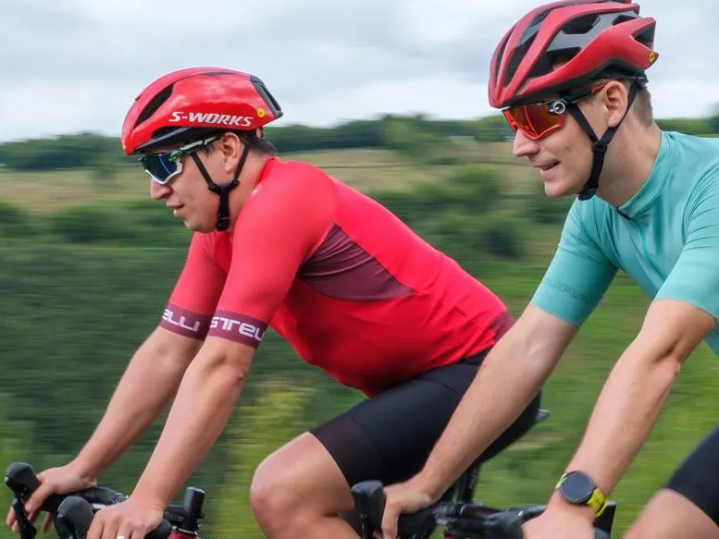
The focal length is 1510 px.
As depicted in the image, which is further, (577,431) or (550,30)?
(577,431)

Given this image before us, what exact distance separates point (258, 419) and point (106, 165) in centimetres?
1772

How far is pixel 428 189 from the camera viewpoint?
25.7 m

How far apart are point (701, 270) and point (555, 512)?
521 mm

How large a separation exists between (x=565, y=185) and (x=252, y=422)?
14.6 feet

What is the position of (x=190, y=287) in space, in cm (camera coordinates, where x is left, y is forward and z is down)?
(42, 381, 5)

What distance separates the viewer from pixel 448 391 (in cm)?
365

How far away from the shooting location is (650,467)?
7.09 m

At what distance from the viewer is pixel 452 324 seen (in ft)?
12.3

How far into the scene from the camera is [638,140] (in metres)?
3.04

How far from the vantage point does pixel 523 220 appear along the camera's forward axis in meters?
27.3

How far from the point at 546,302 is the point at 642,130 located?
47 cm

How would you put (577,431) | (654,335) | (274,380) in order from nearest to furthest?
(654,335), (274,380), (577,431)

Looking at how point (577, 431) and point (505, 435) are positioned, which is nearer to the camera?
point (505, 435)

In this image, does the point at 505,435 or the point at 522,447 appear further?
the point at 522,447

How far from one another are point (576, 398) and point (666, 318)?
9475mm

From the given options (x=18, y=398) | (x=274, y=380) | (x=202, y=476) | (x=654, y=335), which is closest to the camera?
(x=654, y=335)

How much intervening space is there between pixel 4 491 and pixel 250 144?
4.04 m

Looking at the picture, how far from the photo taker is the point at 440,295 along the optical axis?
12.3 ft

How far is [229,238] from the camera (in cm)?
366

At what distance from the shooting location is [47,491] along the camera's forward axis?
356 centimetres

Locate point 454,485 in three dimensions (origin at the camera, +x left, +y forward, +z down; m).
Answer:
(-0.23, 3.64, 0.52)

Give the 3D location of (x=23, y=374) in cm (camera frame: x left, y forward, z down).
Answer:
(574, 2625, 180)
